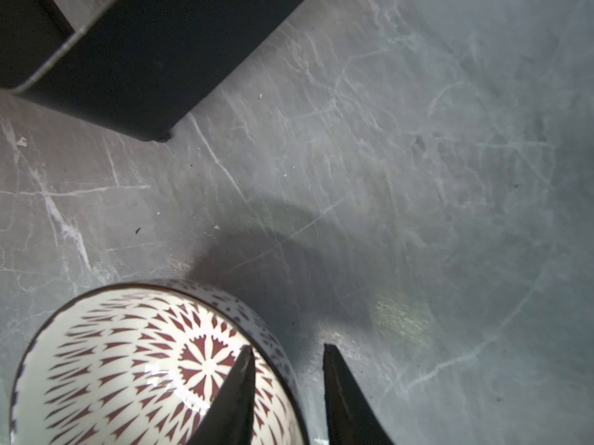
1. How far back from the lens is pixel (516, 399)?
12.7 centimetres
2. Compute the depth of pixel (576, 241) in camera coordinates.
11.8 centimetres
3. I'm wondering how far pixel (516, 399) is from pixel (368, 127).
14.4 centimetres
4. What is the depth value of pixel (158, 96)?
9.3 centimetres
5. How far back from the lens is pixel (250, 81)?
13.0 centimetres
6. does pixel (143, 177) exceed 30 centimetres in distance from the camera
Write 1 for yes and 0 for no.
0
